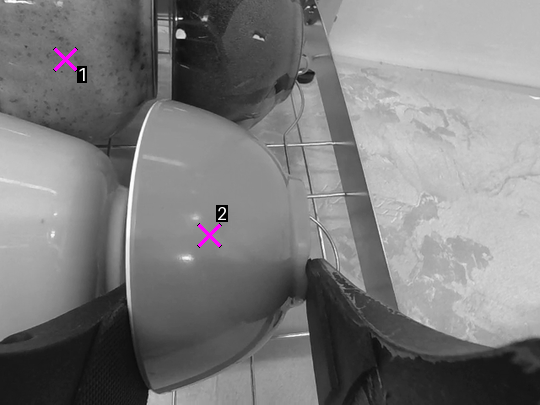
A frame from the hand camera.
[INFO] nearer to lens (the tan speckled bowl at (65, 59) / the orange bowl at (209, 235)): the orange bowl
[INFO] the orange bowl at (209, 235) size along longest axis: 86 millimeters
